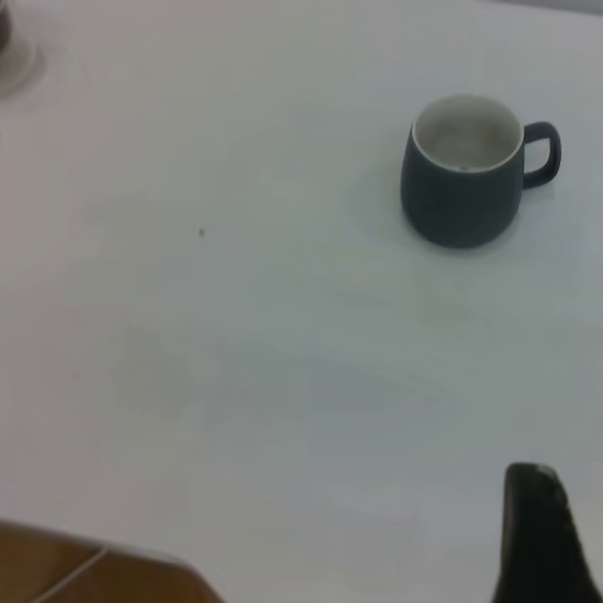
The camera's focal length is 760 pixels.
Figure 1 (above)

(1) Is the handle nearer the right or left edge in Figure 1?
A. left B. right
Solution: B. right
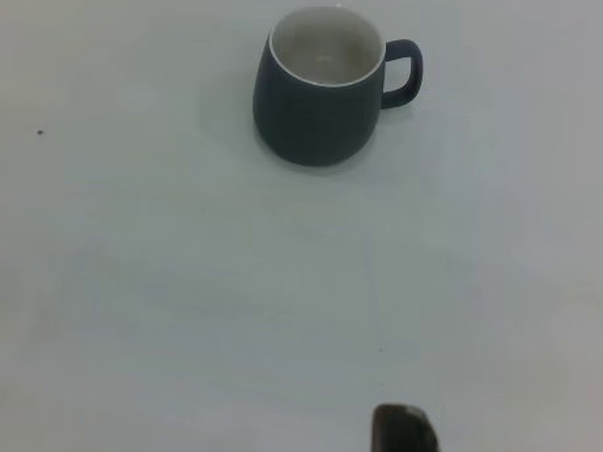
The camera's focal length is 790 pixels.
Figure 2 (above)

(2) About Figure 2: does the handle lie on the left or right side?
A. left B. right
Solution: B. right
